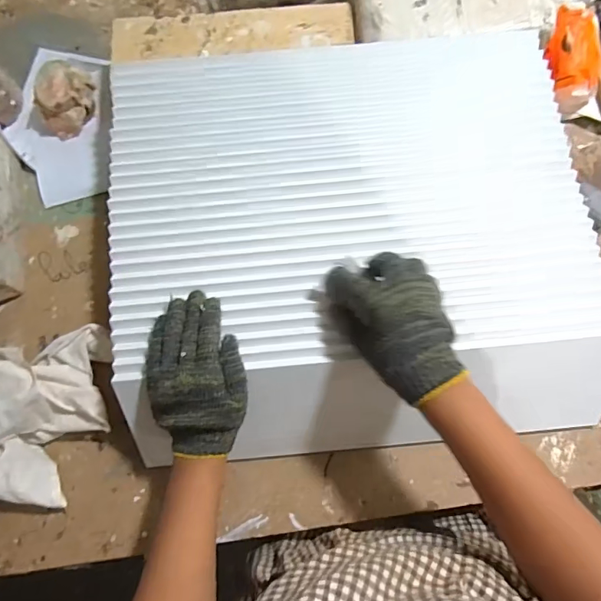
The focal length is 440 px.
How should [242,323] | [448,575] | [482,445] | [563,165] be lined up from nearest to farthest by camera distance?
[448,575], [482,445], [242,323], [563,165]

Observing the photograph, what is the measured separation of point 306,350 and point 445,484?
0.24 meters

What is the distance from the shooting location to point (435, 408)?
389 millimetres

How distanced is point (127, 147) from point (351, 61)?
11.89 inches

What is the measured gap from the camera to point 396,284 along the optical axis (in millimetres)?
407

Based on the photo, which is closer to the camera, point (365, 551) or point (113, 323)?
point (365, 551)

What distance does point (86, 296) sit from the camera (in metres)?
0.63

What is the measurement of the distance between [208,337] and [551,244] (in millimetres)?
408

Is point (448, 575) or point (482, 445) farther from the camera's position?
point (482, 445)

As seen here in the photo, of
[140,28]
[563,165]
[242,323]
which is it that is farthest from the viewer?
[140,28]

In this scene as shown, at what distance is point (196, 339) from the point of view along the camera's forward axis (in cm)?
45.6

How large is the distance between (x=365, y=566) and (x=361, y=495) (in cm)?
20.4

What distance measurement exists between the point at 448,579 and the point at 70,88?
747 mm

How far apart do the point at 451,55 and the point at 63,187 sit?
0.57 metres

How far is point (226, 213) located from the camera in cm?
55.3

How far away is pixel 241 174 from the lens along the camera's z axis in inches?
21.62

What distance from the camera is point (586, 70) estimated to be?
62.3cm

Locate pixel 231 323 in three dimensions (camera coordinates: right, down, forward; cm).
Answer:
(-7.3, 2.5, 46.9)

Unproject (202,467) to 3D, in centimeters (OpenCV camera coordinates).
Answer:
(-9.9, 17.1, 44.1)

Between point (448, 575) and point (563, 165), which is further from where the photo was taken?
point (563, 165)

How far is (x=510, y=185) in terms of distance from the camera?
21.15 inches

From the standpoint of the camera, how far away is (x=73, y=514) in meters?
0.53

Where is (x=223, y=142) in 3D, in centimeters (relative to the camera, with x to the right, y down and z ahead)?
(-9.4, -19.3, 55.1)
